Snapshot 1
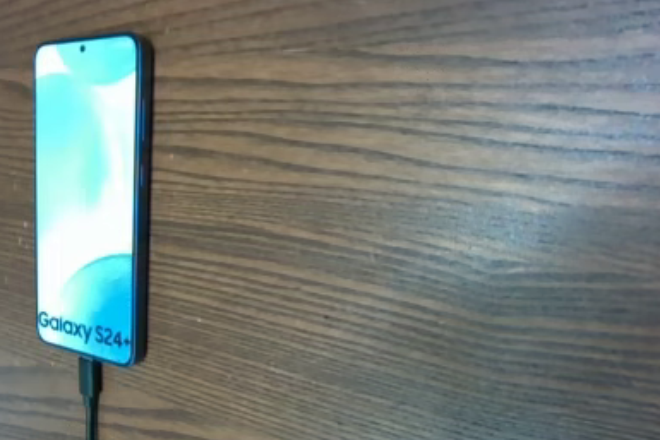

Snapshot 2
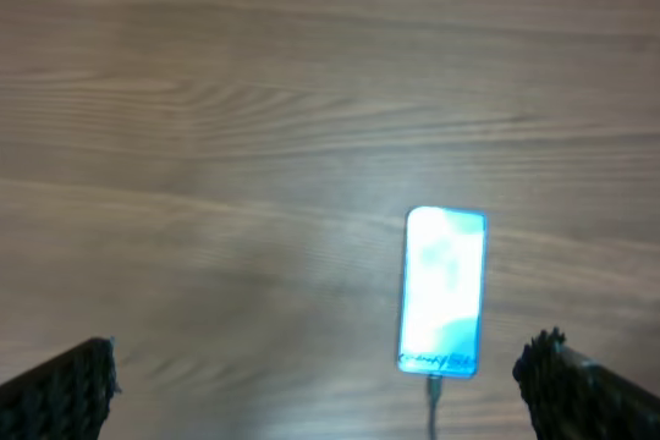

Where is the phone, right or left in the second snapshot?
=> right
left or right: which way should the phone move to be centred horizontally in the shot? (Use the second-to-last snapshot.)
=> right
